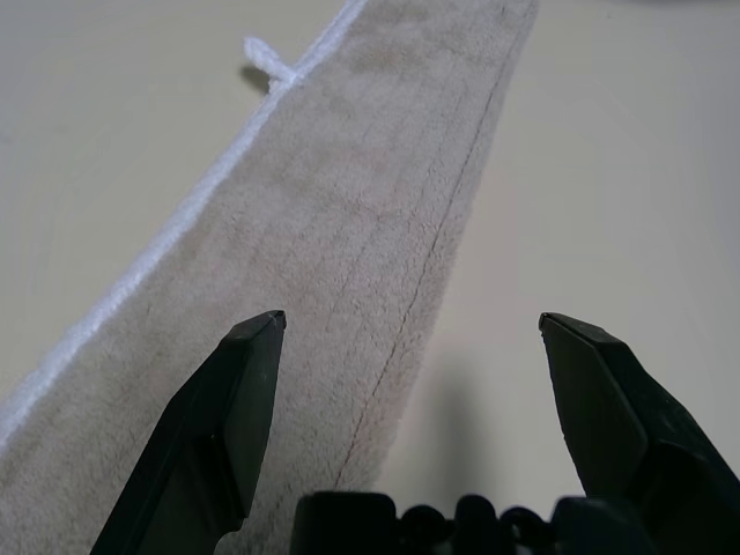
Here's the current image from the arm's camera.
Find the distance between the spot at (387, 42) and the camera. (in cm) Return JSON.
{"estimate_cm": 29.5}

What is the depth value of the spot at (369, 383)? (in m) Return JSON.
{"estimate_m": 0.179}

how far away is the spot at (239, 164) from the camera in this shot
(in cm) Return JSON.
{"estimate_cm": 23.6}

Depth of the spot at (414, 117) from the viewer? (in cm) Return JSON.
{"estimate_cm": 25.4}

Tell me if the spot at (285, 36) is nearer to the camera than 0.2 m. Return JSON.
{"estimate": false}

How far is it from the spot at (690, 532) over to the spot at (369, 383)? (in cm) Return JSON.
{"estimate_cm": 12.2}

